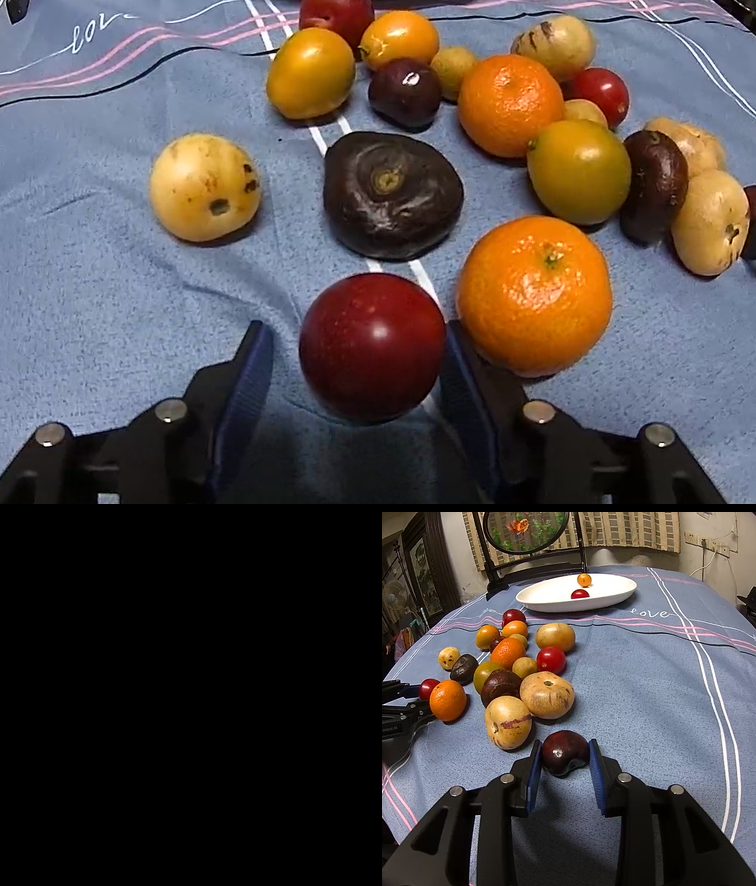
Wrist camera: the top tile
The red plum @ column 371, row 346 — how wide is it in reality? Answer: roughly 35 mm
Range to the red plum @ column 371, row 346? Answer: roughly 91 mm
